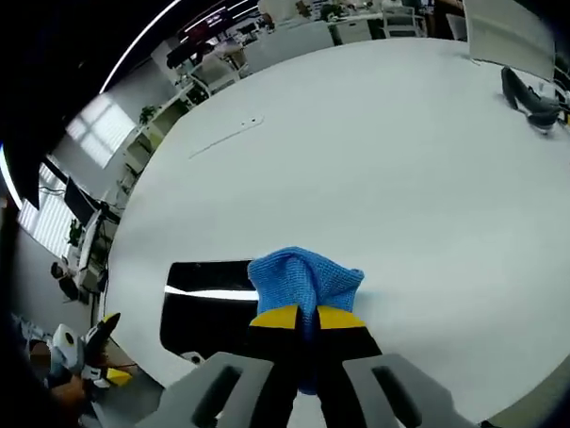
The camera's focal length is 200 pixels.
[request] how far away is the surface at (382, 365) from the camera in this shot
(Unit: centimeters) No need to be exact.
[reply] Around 5 cm.
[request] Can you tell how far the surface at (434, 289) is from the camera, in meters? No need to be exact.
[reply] Looks like 0.14 m.
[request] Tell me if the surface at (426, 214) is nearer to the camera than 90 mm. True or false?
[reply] false
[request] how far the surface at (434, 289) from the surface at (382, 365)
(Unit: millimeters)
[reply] About 145 mm apart.
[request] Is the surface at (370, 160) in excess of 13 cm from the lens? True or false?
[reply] true
